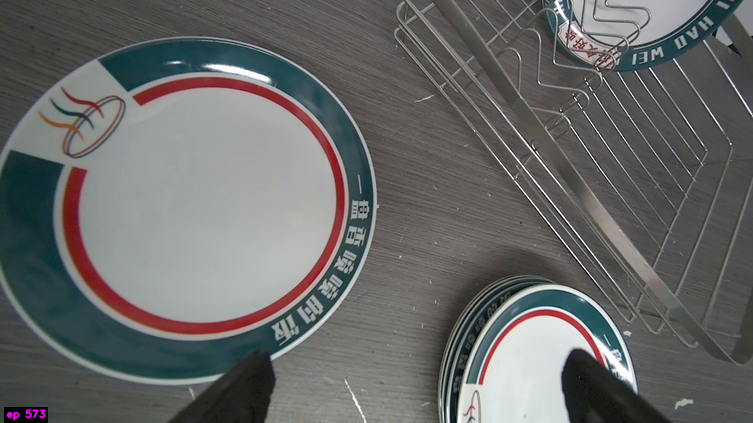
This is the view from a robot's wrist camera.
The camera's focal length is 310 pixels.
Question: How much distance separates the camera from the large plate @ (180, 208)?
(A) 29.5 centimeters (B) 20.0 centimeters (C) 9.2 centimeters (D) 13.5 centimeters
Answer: B

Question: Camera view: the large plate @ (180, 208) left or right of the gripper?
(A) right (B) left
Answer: B

